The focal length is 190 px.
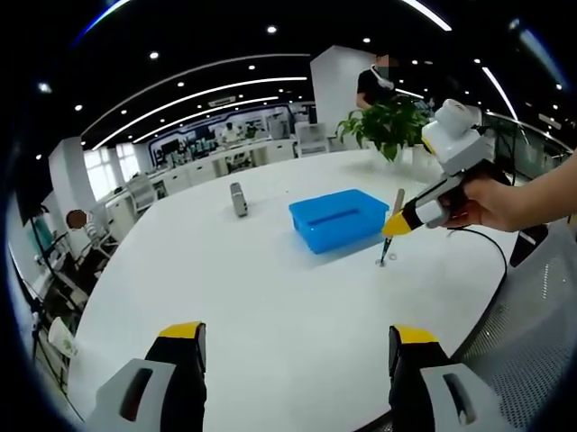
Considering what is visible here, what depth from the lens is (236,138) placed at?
461.2 centimetres

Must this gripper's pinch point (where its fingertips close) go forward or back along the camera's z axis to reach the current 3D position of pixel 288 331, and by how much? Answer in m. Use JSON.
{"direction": "forward", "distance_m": 0.091}

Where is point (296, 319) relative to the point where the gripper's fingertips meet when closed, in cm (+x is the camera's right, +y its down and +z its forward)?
(-0.7, 4.8, 10.6)

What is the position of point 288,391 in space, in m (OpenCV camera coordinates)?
(-0.010, 0.158, 0.143)

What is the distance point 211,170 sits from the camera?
2332 mm

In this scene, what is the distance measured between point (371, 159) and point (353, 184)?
454 mm

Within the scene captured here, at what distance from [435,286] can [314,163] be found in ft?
2.779

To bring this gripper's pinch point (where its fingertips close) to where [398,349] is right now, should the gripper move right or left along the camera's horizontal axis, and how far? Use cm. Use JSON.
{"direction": "right", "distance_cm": 4.4}

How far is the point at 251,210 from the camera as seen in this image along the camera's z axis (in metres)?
0.523

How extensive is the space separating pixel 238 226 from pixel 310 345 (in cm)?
33.9

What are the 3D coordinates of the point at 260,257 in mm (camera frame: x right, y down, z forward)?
(-70, 43, 335)

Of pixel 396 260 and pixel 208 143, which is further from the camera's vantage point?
pixel 208 143

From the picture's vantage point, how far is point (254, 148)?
2619 mm

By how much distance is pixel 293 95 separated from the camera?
4.318m

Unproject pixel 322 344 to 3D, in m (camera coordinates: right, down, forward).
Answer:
(0.026, 0.124, 0.187)

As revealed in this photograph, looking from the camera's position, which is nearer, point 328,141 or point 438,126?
point 438,126

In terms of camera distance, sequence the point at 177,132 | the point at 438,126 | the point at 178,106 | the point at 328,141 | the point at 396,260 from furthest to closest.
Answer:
the point at 177,132 → the point at 178,106 → the point at 328,141 → the point at 396,260 → the point at 438,126

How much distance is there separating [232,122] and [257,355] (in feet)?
18.454

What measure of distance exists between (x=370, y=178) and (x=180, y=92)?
4.944 metres

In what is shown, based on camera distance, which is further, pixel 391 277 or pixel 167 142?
pixel 167 142

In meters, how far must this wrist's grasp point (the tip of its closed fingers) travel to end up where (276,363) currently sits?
0.104

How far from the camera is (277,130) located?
301.4 cm

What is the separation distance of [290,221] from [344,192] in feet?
0.462

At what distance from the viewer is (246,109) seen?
4.314m

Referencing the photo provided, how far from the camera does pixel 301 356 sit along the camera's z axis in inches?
6.96

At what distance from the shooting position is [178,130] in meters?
4.109

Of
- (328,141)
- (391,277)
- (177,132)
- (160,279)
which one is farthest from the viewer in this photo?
(177,132)
